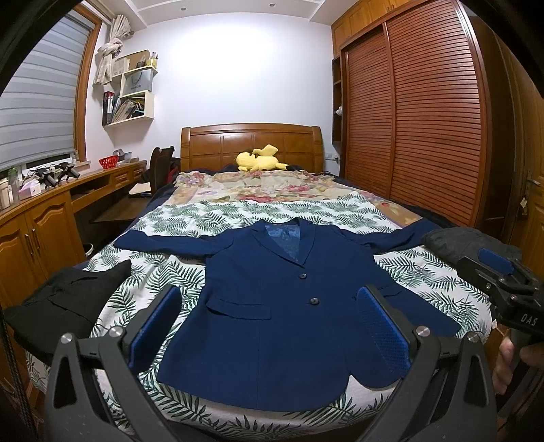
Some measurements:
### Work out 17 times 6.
It's 102.

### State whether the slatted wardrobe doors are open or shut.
They are shut.

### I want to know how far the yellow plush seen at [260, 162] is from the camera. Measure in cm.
183.6 centimeters.

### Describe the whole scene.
A bedroom has a large bed with a wooden headboard and a leaf-print cover, with a dark blue garment spread out on it. Wooden cabinets run along the left, and a tall slatted wardrobe stands on the right. Black and blue gripper parts show in the foreground, and a hand is visible at the right edge.

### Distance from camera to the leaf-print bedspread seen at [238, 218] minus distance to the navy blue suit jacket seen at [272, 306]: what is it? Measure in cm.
I'd say 50.8 centimeters.

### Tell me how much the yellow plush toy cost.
I can't tell what the toy cost from a photo.

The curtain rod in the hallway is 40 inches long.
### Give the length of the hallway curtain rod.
The hallway curtain rod is 40 inches long.

